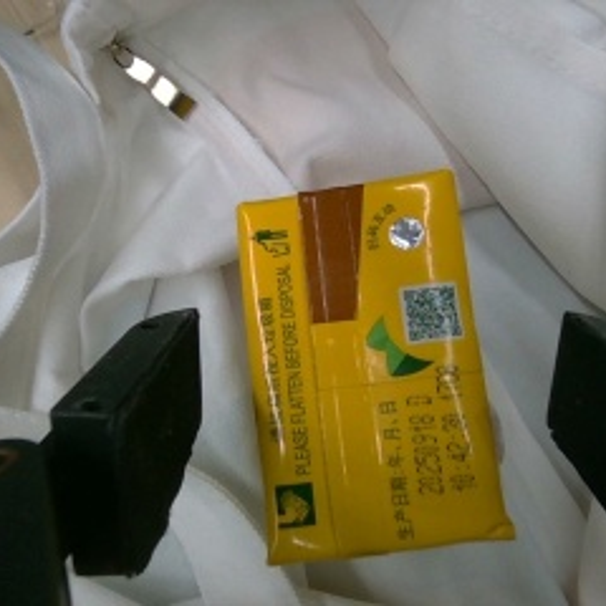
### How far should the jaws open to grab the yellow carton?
3.8 centimeters.

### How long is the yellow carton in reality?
6.2 centimeters.

